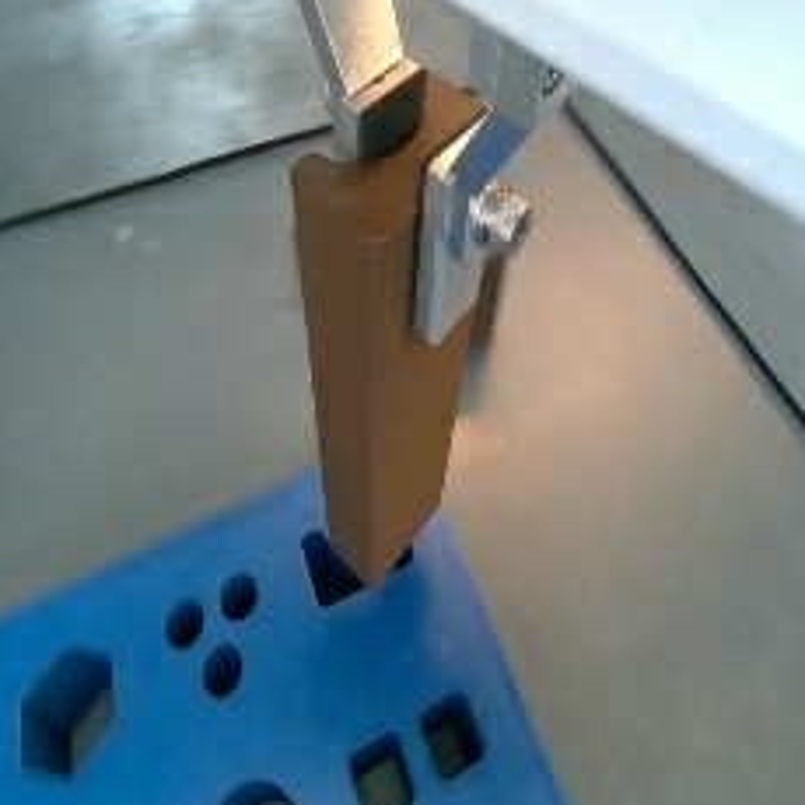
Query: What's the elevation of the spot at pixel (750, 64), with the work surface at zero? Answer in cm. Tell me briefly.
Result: Its height is 27.3 cm.
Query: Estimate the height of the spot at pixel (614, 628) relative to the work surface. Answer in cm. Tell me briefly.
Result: It's 0.0 cm up.
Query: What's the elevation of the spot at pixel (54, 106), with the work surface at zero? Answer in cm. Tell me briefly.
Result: It's 5.6 cm up.
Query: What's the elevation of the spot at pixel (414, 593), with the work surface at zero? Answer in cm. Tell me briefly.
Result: It's 5.0 cm up.
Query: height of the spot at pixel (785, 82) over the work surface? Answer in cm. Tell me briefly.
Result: It's 27.3 cm up.
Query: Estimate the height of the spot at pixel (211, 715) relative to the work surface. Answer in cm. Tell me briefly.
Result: It's 5.0 cm up.
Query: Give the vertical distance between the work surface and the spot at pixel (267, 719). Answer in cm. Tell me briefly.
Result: Its height is 5.0 cm.
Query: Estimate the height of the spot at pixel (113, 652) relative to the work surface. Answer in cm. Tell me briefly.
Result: It's 5.0 cm up.
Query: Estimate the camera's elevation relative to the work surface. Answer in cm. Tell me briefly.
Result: The camera is at 30.7 cm.
